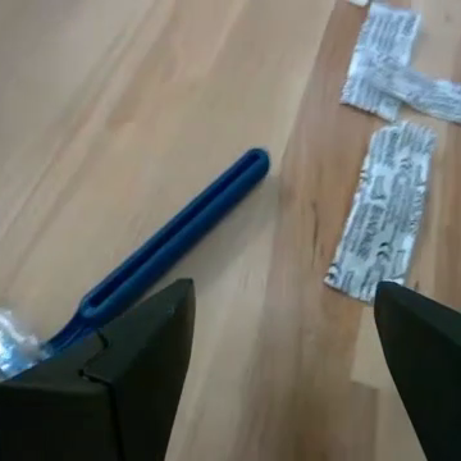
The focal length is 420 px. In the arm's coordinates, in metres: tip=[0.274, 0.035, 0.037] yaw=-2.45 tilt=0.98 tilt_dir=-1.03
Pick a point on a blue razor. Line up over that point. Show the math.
Blue razor: pixel (173, 237)
Going straight down, the gripper lands at: (259, 349)
Error right in the picture: about -0.031 m
Error up in the picture: about 0.033 m
Picture right, in the arm's axes = (cos(yaw), sin(yaw)) = (cos(-2.45), sin(-2.45)) = (-0.770, -0.638)
Picture up, in the arm's axes = (-sin(yaw), cos(yaw)) = (0.638, -0.770)
Move = error right * picture right + error up * picture up = -0.031 * (-0.770, -0.638) + 0.033 * (0.638, -0.770) = (0.045, -0.006) m
New position = tip + move = (0.274, 0.035) + (0.045, -0.006) = (0.319, 0.029) m
Distance to move = sqrt(0.045^2 + (-0.006)^2) = 0.045 m
Lined up to begin with (within 0.02 m)? 0.045 >= 0.02, so no
